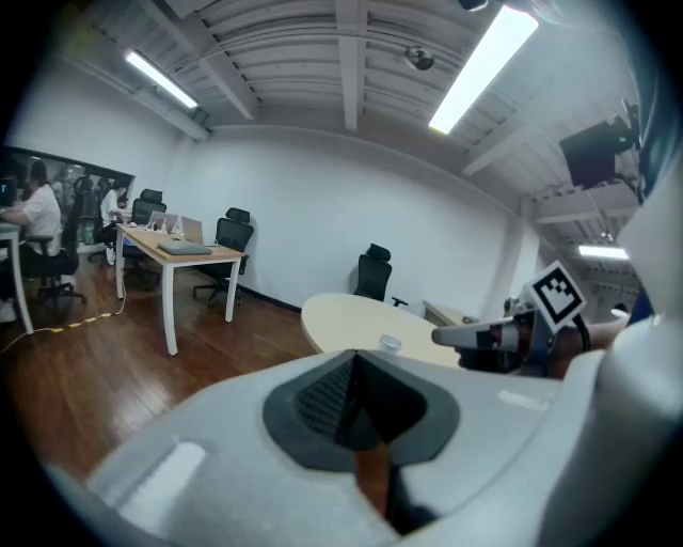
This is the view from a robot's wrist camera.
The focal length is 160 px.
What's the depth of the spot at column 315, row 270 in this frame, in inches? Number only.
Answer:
78.3
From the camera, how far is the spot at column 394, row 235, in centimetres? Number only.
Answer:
190.9
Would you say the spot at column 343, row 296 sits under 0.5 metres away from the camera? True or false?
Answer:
false
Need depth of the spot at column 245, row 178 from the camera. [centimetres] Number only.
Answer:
184.8
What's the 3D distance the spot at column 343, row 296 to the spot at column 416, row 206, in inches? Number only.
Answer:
60.2
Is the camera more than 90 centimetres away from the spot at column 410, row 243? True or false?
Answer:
true
